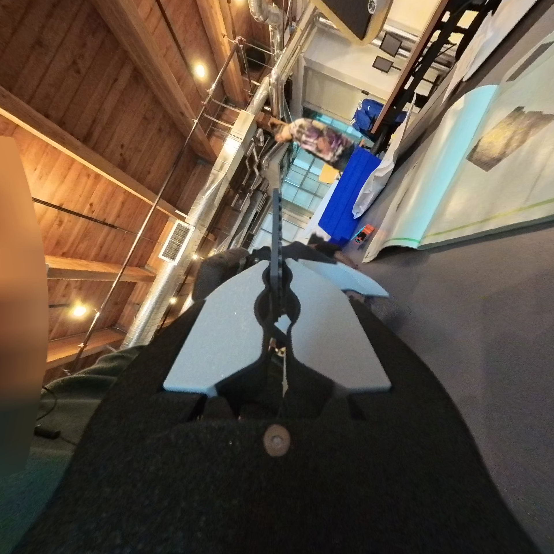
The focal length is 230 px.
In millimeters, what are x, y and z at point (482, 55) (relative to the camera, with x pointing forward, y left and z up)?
(313, -276, 298)

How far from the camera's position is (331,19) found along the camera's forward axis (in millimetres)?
413

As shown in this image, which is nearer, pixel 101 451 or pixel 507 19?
pixel 101 451

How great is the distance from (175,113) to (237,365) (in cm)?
420.9

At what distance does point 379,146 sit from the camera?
3518 mm

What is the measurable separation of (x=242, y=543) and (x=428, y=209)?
0.893 ft

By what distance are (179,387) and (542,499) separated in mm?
116

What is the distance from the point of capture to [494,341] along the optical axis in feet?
0.365

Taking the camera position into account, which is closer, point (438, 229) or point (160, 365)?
point (160, 365)

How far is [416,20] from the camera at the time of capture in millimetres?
3603

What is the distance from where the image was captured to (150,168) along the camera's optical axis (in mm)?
3506

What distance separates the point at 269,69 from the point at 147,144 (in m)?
2.798

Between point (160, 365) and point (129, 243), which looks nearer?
point (160, 365)

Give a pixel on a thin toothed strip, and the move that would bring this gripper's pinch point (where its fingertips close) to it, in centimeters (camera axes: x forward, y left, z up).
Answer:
[275, 237], offset (-2.8, 0.1, 1.1)

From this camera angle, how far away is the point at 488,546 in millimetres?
37

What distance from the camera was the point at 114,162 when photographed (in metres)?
2.943

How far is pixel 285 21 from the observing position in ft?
12.572

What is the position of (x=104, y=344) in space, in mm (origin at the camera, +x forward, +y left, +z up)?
(3617, 2678, -1057)
